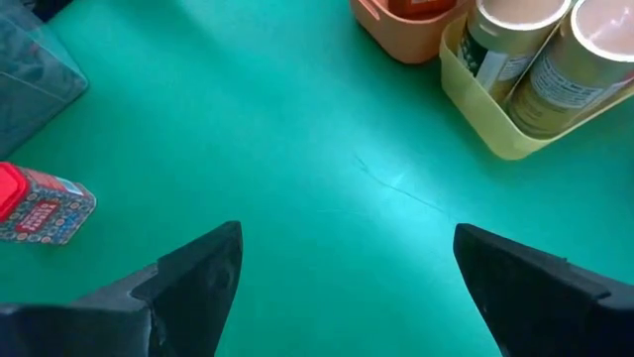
Prompt: To bring the tan-topped spice cylinder at x=581, y=70 and the gripper together by moving only the gripper, which way should it go in the camera view: left or right?
Response: Right

Prompt: To spot the tan-topped spice cylinder at x=581, y=70 near the beginning of an edge-to-edge sweep of the photo, should the sweep begin at the left or right edge?
Response: Right

